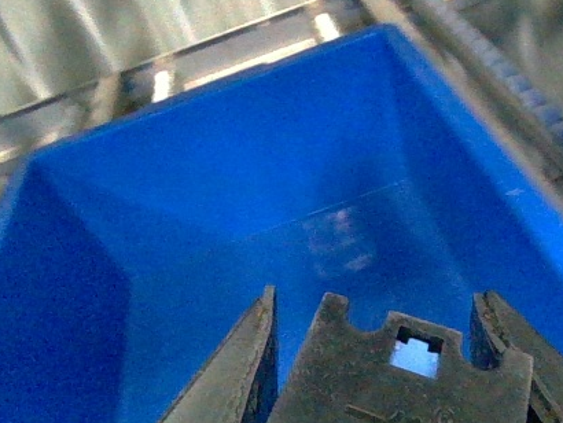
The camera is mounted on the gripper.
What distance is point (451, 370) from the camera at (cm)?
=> Around 7.4 cm.
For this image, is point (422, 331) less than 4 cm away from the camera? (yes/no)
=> No
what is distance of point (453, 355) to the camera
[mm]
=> The camera is 77 mm from point (453, 355).
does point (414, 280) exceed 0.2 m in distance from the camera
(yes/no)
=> Yes
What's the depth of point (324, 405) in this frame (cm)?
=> Roughly 7.1 cm.
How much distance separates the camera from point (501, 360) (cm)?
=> It's 7.5 cm away.
